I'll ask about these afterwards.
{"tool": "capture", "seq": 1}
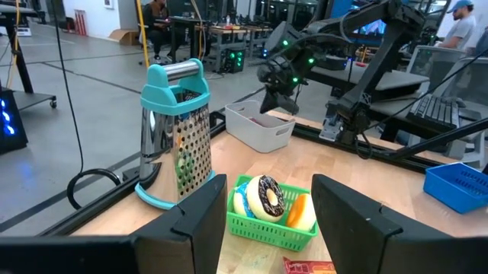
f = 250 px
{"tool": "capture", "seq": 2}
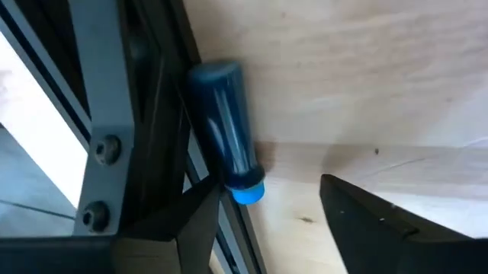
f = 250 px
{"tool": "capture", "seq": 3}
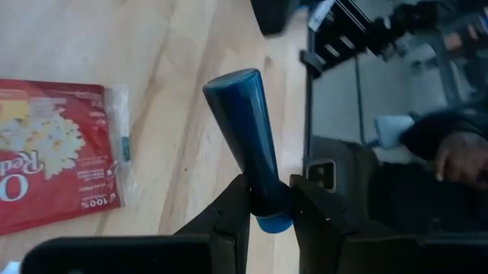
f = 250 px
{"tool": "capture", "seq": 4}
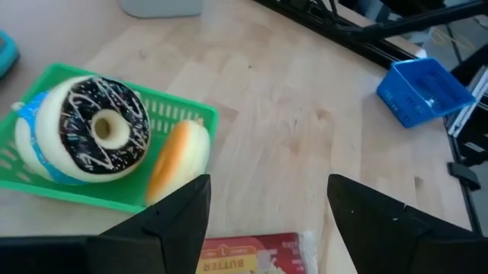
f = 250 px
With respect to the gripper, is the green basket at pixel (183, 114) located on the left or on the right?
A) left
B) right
A)
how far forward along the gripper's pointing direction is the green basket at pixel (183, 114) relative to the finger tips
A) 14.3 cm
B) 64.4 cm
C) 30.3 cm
A)
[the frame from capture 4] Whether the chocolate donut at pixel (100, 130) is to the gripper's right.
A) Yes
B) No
B)
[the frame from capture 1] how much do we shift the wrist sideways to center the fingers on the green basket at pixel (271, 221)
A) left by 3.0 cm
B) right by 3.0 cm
B)
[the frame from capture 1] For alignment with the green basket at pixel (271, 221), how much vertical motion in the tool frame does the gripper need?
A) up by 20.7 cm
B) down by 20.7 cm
B)
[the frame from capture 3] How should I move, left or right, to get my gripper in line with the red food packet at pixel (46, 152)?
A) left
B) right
A)
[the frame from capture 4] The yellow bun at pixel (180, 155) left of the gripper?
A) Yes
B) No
A)
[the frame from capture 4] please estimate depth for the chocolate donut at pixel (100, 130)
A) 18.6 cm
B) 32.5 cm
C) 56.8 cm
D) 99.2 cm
A)
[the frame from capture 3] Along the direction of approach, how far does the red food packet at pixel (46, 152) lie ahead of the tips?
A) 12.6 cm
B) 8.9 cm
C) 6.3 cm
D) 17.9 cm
C)
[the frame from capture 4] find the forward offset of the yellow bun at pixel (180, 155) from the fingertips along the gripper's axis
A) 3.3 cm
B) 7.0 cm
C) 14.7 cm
B)
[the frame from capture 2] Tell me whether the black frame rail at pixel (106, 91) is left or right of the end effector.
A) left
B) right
A)
